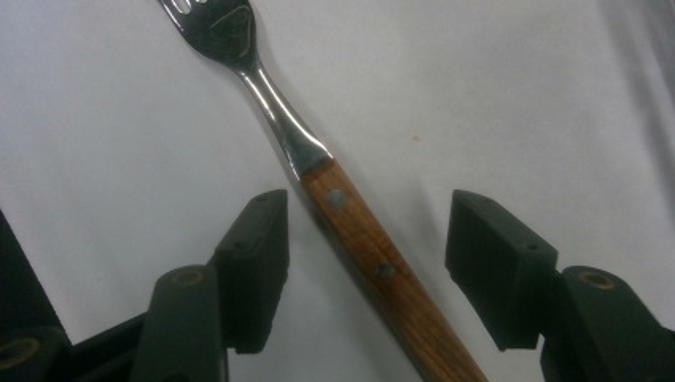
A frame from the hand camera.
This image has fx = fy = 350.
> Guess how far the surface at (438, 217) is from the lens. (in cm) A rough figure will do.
roughly 12 cm
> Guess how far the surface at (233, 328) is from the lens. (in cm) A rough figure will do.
roughly 7 cm
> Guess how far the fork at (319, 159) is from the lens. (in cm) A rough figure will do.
roughly 11 cm
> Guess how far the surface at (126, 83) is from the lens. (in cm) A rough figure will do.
roughly 11 cm
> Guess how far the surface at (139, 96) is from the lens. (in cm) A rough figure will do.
roughly 11 cm
